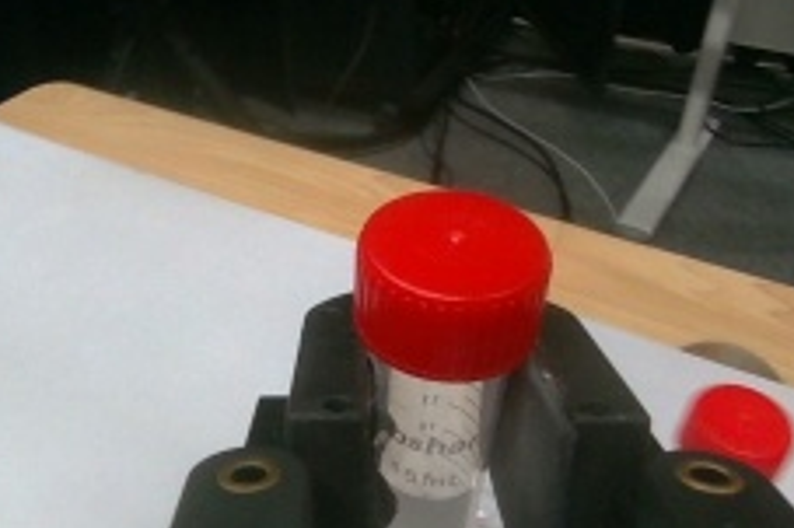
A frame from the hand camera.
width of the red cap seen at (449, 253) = 1.7cm
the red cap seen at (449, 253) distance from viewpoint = 7.1cm
